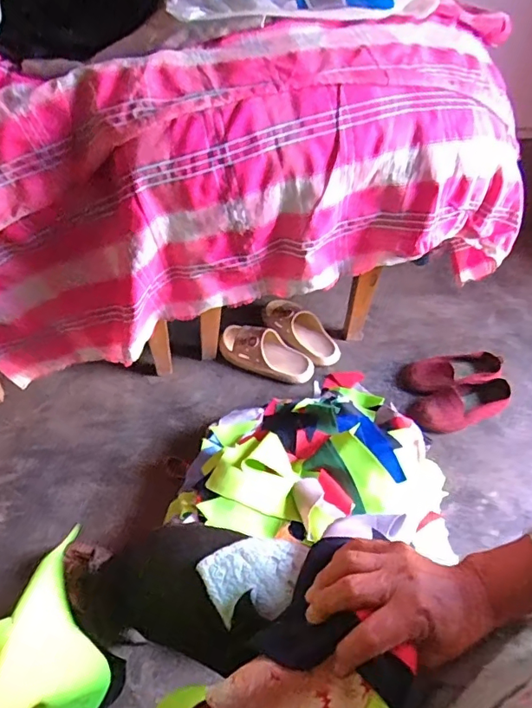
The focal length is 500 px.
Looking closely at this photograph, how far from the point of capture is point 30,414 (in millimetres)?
1014

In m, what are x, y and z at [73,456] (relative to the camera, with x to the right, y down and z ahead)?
(-0.365, 0.194, 0.949)

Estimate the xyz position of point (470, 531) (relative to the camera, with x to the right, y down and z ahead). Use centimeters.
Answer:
(37.3, 32.3, 91.3)

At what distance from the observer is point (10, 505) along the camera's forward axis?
882 mm

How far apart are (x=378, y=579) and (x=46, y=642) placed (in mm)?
252

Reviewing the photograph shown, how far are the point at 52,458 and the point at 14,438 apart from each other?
0.098 metres

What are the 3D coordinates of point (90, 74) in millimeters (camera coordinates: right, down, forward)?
(-224, -358, 640)

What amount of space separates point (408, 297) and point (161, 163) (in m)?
0.827

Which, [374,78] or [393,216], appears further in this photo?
[393,216]

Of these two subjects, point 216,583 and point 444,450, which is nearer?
point 216,583

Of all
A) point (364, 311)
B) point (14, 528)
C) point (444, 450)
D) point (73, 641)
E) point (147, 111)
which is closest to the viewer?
point (73, 641)

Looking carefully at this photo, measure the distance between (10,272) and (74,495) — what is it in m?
0.403

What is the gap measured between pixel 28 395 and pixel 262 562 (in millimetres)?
784

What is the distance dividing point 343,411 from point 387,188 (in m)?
0.409

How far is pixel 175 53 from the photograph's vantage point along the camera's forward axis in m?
0.672

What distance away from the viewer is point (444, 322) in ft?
4.093

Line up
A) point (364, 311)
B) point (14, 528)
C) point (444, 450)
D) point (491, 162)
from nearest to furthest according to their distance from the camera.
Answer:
point (491, 162), point (14, 528), point (444, 450), point (364, 311)

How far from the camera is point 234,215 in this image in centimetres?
71.6

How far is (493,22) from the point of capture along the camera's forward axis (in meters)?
0.870

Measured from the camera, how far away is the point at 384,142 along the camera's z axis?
69.8 cm

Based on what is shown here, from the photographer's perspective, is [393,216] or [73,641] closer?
[73,641]

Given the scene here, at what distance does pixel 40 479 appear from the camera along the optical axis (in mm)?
918

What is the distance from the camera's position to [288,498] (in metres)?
0.806
